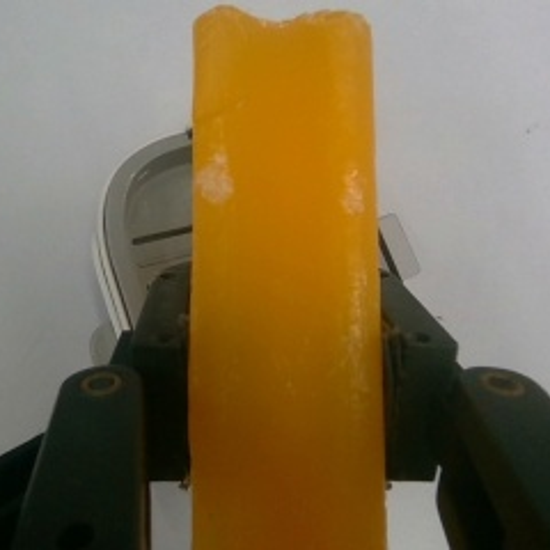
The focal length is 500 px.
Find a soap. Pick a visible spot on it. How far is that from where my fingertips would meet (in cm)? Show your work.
Where the fingertips would meet: at (267, 303), depth ≈ 11.2 cm
Soap: at (285, 310), depth ≈ 7.5 cm
Ahead = object depth − fingertip depth = 7.5 − 11.2 = -3.7 cm
Right of the fingertips ≈ 0.0 cm
Down from the fingertips ≈ -0.1 cm
Total distance = √(ahead² + right² + down²) = √((-3.7)² + 0.0² + (-0.1)²) = 3.7 cm
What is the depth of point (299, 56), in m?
0.079
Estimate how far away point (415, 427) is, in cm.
7.7
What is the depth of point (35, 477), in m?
0.054
